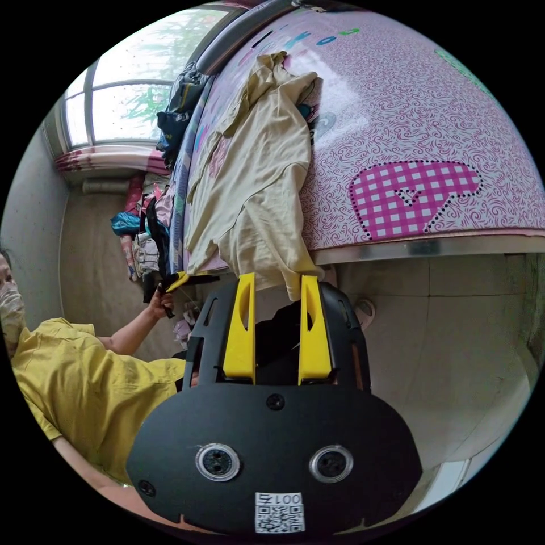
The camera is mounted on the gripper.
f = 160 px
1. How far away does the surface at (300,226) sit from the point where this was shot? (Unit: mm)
Around 184 millimetres.
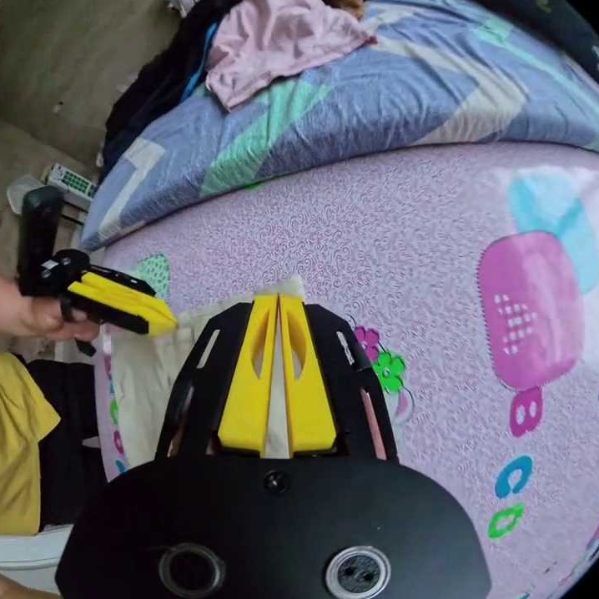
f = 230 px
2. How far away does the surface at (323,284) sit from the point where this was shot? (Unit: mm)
Around 339 millimetres.
